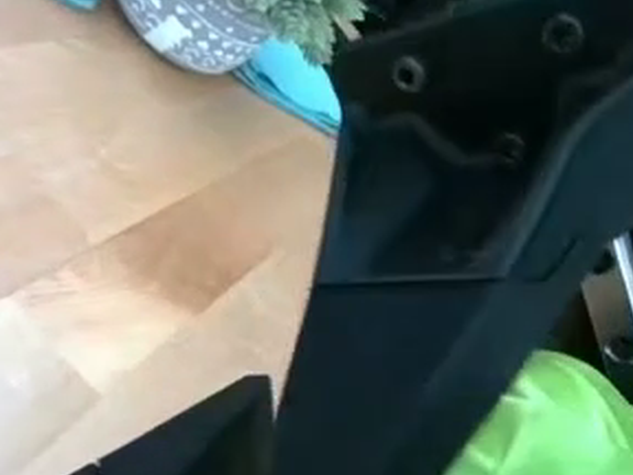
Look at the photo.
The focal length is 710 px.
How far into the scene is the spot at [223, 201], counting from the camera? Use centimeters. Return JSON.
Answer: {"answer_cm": 38.2}
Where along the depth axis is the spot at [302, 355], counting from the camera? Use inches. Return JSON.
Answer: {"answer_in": 3.4}
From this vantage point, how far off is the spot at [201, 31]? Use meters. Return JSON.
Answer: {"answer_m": 0.392}
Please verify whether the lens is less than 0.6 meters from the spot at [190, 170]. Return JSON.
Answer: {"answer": true}
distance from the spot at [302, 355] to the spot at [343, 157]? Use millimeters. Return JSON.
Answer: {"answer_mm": 39}
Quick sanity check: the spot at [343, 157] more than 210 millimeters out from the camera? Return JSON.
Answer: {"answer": false}
